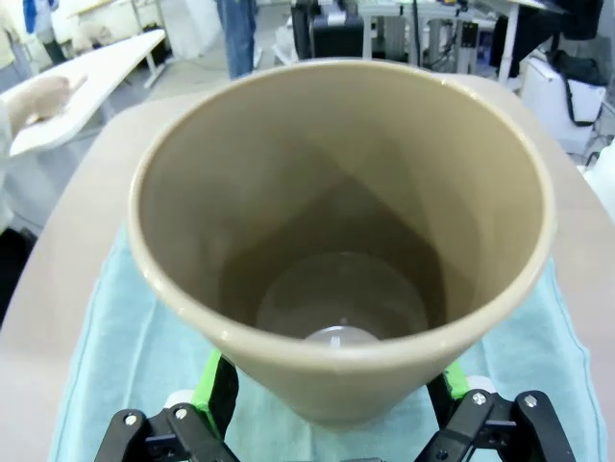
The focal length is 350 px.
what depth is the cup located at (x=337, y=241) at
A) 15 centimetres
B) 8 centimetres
A) 15 centimetres
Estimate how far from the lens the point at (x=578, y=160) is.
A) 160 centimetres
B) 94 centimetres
A) 160 centimetres
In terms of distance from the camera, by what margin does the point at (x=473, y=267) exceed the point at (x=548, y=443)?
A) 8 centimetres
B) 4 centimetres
B) 4 centimetres
